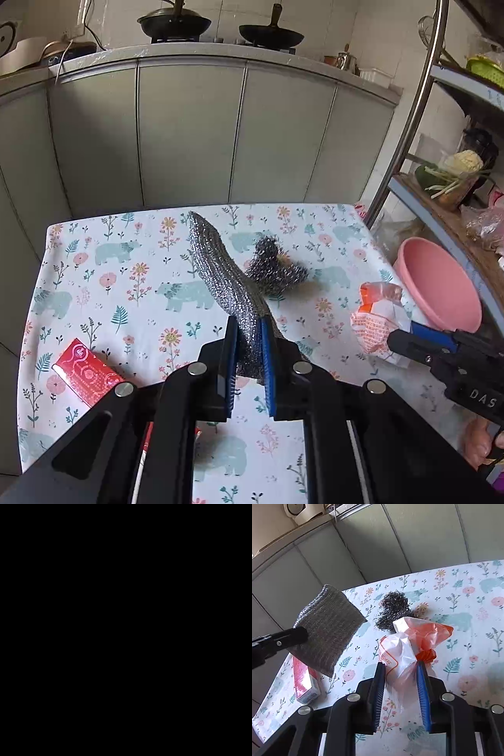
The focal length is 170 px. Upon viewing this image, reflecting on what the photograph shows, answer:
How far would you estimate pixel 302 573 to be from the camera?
783 mm

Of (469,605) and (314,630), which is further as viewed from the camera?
(469,605)

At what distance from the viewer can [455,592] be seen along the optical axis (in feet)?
0.857

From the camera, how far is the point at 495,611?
0.194 m

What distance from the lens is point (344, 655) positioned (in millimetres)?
288

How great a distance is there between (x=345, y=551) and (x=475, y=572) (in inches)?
39.44

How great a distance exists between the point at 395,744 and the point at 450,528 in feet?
3.171

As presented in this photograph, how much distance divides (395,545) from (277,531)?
1.053 metres

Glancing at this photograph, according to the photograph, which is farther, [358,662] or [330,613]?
[358,662]

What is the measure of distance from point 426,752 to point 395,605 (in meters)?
0.208

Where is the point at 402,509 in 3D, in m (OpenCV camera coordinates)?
(0.114, -0.672, 0.736)

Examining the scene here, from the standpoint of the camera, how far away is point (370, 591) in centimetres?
39.4

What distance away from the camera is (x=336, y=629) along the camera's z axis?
216 millimetres

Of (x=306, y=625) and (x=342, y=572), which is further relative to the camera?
(x=342, y=572)

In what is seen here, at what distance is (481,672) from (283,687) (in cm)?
37.4

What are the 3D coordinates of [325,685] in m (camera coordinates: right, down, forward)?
(-0.091, 0.093, 0.260)

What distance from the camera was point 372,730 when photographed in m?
0.067

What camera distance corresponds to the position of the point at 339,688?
24.1cm

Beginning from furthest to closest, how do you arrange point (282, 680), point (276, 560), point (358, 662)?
point (276, 560) → point (282, 680) → point (358, 662)

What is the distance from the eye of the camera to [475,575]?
0.257 meters

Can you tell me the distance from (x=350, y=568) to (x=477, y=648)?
1.081 m

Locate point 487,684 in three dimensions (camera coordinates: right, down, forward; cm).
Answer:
(11.5, 6.0, 14.3)

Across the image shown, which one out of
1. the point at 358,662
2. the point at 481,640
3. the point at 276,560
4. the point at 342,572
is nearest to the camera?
the point at 481,640
